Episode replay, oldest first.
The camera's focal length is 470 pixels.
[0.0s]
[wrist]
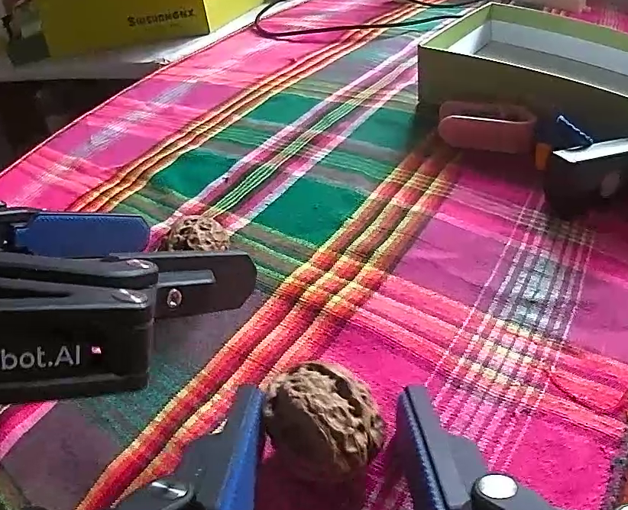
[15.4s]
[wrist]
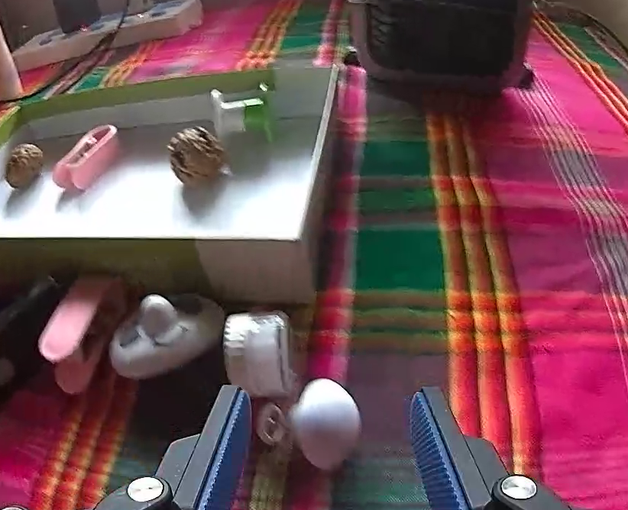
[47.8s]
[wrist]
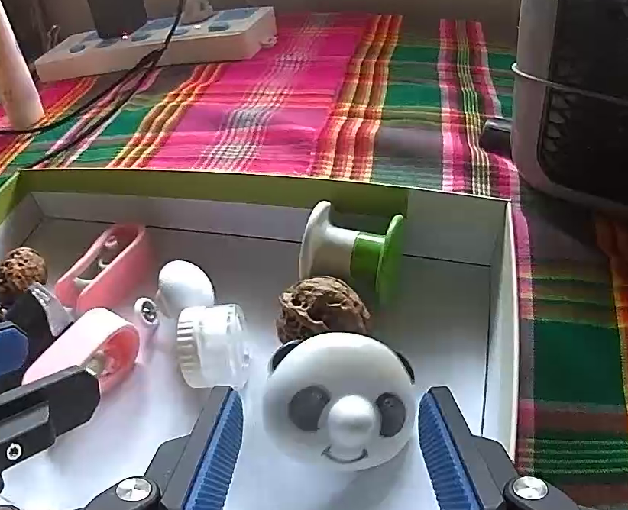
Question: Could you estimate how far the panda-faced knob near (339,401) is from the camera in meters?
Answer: Around 0.120 m.

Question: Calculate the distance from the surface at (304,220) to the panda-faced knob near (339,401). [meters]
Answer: Around 0.087 m.

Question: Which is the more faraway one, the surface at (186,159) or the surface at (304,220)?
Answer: The surface at (186,159).

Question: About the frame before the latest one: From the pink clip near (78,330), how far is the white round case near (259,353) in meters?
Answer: Around 0.070 m.

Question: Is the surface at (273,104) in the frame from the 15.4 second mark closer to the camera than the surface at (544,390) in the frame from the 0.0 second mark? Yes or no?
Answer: No.

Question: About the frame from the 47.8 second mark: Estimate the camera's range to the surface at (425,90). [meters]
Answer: Around 0.296 m.

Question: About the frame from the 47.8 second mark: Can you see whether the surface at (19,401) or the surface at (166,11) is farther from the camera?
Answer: The surface at (166,11).

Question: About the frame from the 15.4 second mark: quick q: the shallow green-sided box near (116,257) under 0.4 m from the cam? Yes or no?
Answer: Yes.

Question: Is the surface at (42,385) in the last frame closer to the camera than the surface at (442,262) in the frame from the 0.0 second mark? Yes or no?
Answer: Yes.

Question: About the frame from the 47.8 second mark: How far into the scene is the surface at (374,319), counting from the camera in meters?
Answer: Around 0.168 m.

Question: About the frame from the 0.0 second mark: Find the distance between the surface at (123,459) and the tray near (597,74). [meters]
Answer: Around 0.365 m.

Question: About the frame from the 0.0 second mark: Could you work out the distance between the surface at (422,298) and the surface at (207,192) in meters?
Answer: Around 0.118 m.

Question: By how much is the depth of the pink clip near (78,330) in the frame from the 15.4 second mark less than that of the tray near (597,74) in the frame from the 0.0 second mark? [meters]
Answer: 0.128 m.

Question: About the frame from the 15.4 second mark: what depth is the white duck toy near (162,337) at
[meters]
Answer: Around 0.151 m.

